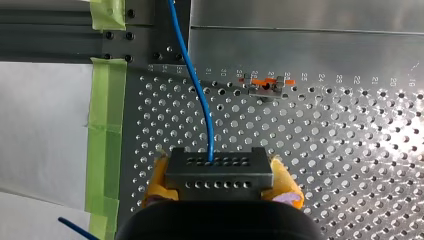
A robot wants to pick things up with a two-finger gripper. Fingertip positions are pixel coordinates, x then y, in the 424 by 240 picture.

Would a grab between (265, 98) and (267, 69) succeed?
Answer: Yes

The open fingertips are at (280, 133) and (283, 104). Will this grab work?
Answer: No

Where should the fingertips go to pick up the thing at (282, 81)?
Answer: [[264, 101], [268, 65]]

